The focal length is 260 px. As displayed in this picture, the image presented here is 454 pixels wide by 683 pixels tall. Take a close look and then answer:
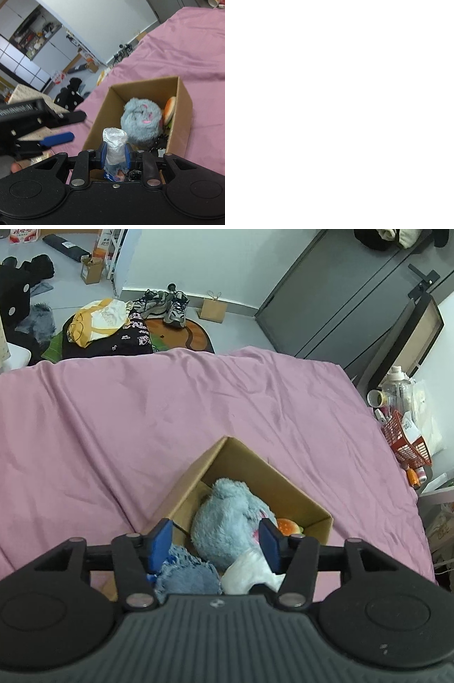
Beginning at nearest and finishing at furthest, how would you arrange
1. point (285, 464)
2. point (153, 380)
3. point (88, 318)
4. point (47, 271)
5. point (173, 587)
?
point (173, 587), point (153, 380), point (285, 464), point (88, 318), point (47, 271)

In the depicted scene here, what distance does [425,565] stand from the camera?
1.585 ft

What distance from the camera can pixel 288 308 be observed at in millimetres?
1339

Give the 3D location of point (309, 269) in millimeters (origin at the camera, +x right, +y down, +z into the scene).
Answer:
(477, -1057, 1140)

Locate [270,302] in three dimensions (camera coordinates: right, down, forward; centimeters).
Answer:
(28.2, -97.3, 142.9)

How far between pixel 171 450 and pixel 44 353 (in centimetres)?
80.1

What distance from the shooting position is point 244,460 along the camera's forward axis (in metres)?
0.27

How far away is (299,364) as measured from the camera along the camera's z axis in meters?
0.56

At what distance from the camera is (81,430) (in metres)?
0.27

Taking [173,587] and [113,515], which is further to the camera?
[113,515]

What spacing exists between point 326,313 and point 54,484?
4.592 feet

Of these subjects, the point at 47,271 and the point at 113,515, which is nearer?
the point at 113,515

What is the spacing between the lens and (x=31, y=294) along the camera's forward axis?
782mm

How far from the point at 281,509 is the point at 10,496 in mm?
305

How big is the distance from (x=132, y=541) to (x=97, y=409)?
249mm

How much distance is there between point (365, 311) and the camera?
97.9cm

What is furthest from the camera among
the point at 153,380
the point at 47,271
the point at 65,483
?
the point at 47,271

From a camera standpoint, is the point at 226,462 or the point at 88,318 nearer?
the point at 226,462

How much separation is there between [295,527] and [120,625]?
0.845 ft

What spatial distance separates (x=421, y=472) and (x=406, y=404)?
0.23 m

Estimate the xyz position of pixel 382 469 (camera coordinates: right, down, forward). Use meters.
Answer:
(0.372, 0.031, 0.542)

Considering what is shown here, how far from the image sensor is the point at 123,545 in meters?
0.09

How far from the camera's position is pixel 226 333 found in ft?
4.28
